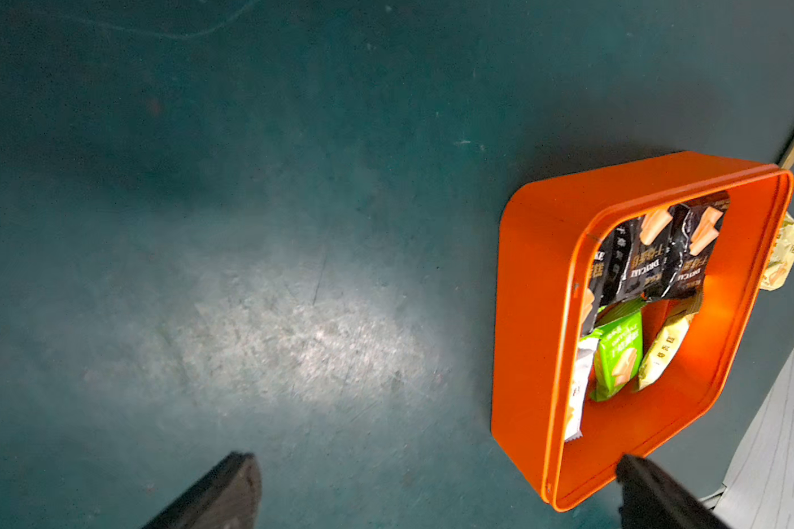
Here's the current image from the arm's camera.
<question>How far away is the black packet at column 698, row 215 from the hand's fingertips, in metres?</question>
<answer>~0.230 metres</answer>
